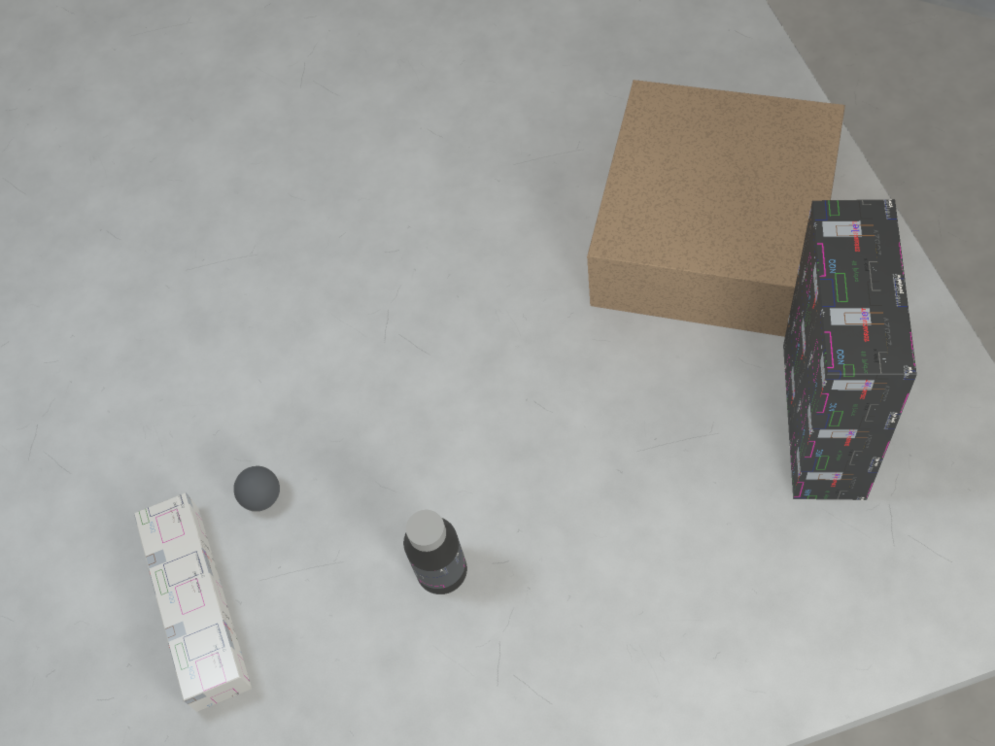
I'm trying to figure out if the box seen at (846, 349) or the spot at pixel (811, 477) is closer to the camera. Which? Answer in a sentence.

The box seen at (846, 349) is in front.

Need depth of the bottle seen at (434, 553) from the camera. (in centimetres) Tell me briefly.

Depth: 96.6 cm.

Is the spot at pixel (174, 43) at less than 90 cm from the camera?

No

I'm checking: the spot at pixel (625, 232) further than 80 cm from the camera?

Yes

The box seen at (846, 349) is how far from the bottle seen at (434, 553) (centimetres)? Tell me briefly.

Looks like 35.0 cm.

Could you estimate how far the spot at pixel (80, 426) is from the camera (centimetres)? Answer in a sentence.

It's roughly 114.7 cm from the lens.

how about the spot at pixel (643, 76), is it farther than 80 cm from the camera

Yes

